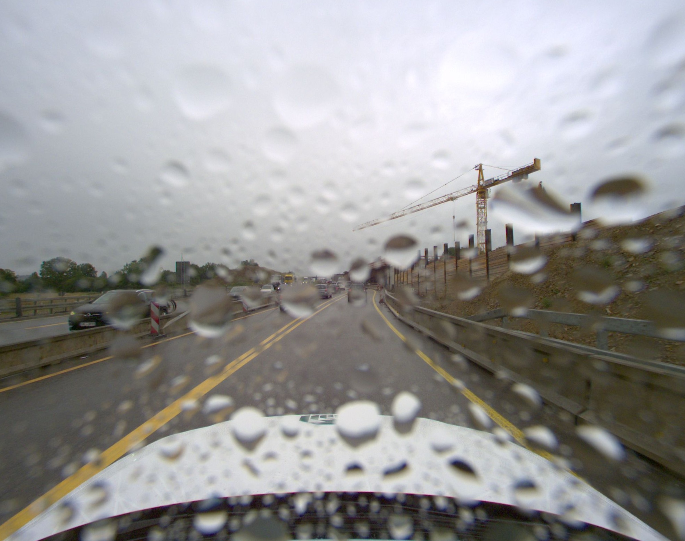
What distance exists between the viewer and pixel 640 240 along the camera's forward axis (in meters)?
11.9

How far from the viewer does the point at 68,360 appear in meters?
6.95

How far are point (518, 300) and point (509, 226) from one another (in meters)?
14.7

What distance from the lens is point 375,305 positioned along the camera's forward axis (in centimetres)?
2469

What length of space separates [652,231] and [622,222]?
6.78 meters

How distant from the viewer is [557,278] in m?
13.4

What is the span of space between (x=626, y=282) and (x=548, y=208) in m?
42.4

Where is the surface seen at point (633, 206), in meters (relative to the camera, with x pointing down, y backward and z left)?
(-2.99, -17.39, -13.94)

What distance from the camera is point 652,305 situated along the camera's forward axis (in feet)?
27.2

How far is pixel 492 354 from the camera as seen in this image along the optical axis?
6.13 metres

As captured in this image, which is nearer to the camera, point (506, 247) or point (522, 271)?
point (522, 271)

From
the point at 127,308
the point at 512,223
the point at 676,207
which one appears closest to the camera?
the point at 127,308

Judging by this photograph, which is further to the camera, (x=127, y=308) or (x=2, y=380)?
(x=127, y=308)

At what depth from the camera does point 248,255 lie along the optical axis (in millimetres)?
19861

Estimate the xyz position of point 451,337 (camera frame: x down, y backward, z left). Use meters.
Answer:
(1.66, -8.45, -2.64)

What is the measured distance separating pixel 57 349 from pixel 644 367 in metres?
9.98

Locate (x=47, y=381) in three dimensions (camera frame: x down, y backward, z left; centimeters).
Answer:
(226, -645, 608)

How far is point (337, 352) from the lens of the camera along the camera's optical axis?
25.7 ft

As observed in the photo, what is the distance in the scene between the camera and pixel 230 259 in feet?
64.2

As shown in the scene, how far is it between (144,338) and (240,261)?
10062 mm

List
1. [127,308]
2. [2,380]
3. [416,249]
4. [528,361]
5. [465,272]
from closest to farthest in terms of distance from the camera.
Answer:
[528,361] < [2,380] < [127,308] < [416,249] < [465,272]

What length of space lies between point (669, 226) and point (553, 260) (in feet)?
12.7

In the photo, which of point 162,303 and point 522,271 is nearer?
point 162,303
